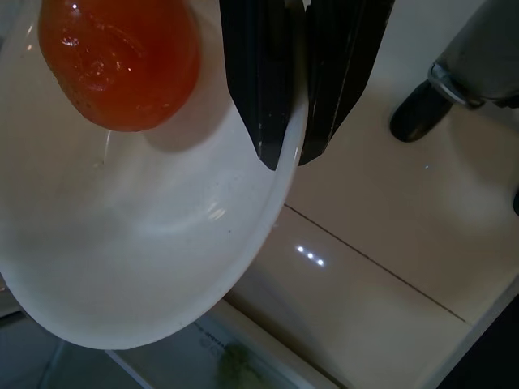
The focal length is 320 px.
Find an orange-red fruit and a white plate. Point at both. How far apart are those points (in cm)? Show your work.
Orange-red fruit: pixel (118, 61), depth ≈ 10.7 cm
White plate: pixel (147, 244), depth ≈ 14.4 cm
Gap across the image ≈ 6.6 cm
Depth gap = 14.4 − 10.7 = 3.7 cm
Distance = √(gap across the image² + depth gap²) = √(6.6² + 3.7²) = 7.6 cm
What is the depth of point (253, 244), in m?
0.079
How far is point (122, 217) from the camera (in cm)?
15.7
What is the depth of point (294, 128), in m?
0.074
